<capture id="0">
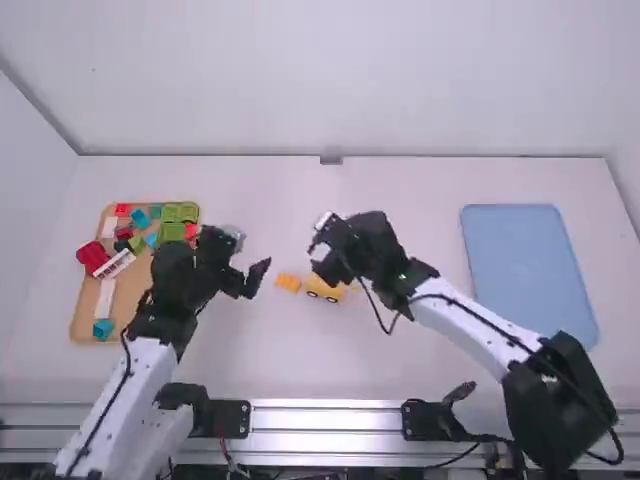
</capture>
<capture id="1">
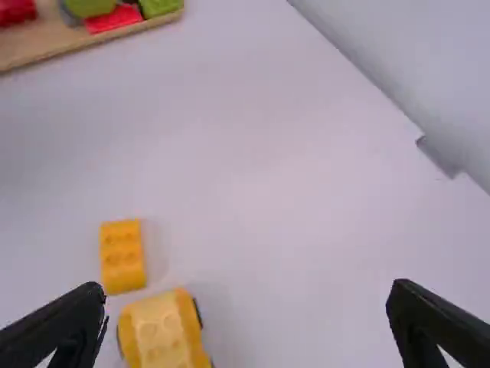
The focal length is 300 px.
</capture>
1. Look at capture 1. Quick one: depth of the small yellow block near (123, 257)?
around 0.243m
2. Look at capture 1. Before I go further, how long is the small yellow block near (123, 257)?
around 0.060m
